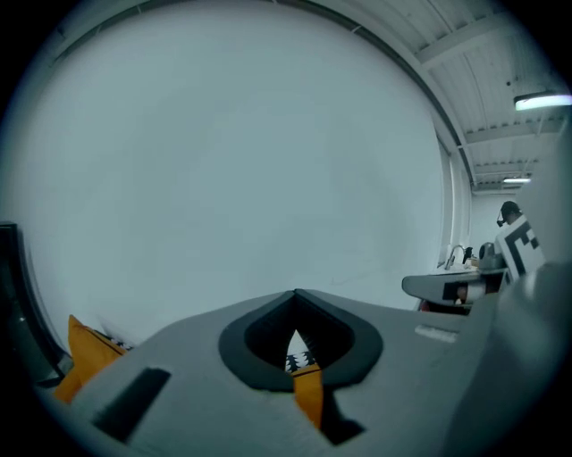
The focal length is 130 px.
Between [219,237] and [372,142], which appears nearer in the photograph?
[219,237]

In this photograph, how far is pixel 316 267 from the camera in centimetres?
38.9

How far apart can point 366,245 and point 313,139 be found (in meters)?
0.399

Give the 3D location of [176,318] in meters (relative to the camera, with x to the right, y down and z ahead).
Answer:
(-0.317, 0.259, 0.273)

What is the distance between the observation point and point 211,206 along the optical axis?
29.1 cm

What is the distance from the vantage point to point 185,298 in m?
0.282

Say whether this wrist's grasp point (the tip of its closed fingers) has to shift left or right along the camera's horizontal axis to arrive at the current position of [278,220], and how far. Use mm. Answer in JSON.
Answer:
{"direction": "left", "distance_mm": 34}

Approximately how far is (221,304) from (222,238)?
0.183 metres

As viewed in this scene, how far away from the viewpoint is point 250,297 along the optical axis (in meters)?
0.336

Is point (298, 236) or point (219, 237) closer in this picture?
point (219, 237)

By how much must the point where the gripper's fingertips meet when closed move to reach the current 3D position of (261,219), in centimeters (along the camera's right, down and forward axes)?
(-7.5, -7.3, 21.9)

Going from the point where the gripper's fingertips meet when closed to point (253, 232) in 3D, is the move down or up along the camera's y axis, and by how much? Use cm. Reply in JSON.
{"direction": "up", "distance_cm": 4.0}

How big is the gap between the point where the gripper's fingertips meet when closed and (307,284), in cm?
30.2

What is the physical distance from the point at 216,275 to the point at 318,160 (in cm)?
41.8

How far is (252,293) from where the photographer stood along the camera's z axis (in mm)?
337

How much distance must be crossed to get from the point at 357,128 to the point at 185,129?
1.813 ft

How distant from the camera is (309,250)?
376mm

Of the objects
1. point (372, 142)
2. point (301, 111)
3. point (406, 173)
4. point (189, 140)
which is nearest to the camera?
point (189, 140)

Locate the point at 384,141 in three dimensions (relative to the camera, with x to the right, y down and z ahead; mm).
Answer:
(412, -368, 448)

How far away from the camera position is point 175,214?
0.266 m

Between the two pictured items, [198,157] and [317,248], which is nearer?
[198,157]

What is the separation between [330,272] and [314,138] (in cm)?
41.3

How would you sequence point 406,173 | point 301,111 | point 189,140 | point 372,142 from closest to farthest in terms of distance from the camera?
point 189,140, point 301,111, point 372,142, point 406,173

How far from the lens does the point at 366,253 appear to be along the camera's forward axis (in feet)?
1.475

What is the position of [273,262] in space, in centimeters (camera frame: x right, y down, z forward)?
(-4.1, 9.4, 34.7)

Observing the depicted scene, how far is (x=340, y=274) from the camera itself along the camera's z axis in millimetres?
419

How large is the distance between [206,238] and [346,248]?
40.5 cm
